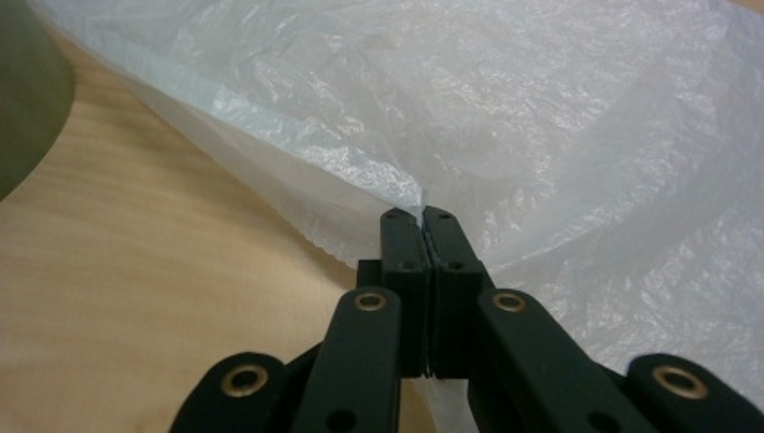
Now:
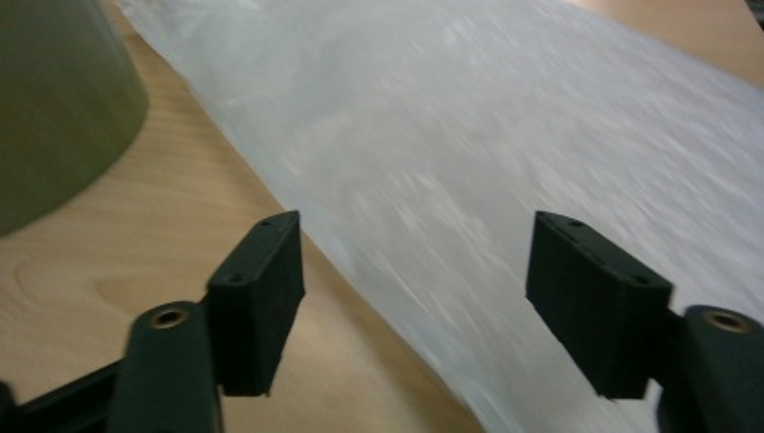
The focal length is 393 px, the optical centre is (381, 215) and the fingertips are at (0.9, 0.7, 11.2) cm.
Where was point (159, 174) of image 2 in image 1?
[79, 200]
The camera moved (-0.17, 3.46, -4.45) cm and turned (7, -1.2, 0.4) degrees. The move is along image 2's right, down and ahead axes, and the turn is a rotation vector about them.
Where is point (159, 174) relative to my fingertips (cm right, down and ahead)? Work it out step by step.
Same point in image 1: (79, 200)
Lens distortion: small
Corrected for the turn = (79, 200) rotated by (-7, 1.2, -0.4) degrees = (91, 250)
Disparity in y = 250 - 174 = 76 px
Pixels from centre = 250 - 215 = 35 px
Depth = (focal length × move down - pixels from centre × move ahead) / disparity = (393 × 3.46 - 35 × (-4.45)) / 76 = (1359.78 - (-155.75)) / 76 = 1515.53 / 76 = 19.9 cm
Right of the camera = (x - centre x) × depth / focal length = (159 - 381) × 19.9 / 393 = -11.2 cm
Down from the camera = (y - centre y) × depth / focal length = (174 - 215) × 19.9 / 393 = -2.1 cm
From the fingertips = (right, down, depth) - fingertips = (-11.2, -2.1, 19.9) - (0.9, 0.7, 11.2) = (-12.1, -2.8, 8.7) cm
If I closed now, would that point be between the fingertips? no
